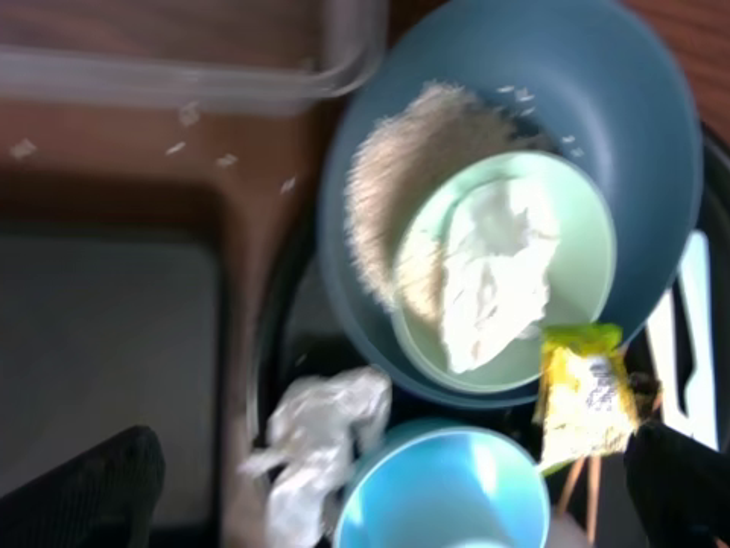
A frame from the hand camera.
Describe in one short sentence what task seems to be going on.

The gripper seems to be clearing up used dishes and litter from a table.

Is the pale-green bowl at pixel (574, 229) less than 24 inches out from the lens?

Yes

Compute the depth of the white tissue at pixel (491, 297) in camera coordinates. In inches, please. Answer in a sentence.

The picture puts the white tissue at pixel (491, 297) at a depth of 9.5 inches.

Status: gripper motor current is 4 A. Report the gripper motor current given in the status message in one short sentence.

The gripper motor current is 4 A.

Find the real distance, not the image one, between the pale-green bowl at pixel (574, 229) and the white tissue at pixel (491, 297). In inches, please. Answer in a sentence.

Measured in 3D, the distance from the pale-green bowl at pixel (574, 229) to the white tissue at pixel (491, 297) is 2.3 inches.

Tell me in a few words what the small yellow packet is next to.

The bowls and the light-blue cup

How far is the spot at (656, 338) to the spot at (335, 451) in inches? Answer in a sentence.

Between the spot at (656, 338) and the spot at (335, 451), the distance is 8.5 inches.

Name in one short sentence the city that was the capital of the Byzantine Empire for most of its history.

Constantinople was the capital of the Byzantine Empire for most of its history.

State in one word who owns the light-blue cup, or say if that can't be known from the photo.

Unknown

